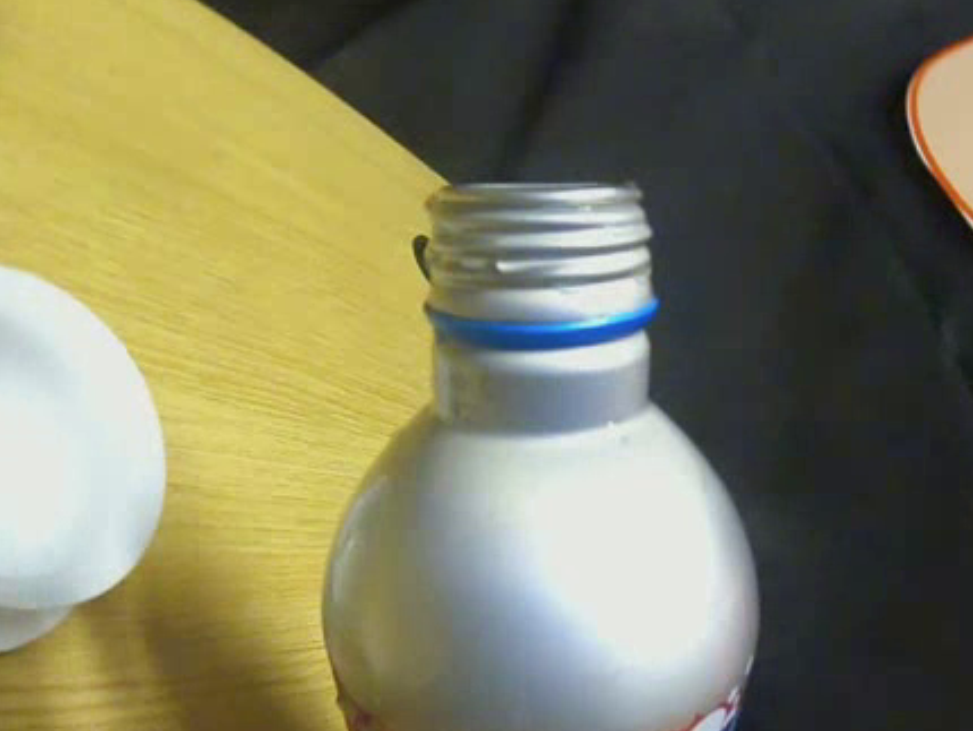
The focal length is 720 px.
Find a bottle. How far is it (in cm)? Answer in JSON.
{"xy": [539, 578], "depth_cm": 7.4}
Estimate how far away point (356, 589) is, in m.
0.082
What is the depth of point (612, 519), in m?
0.077
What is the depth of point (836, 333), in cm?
44.7
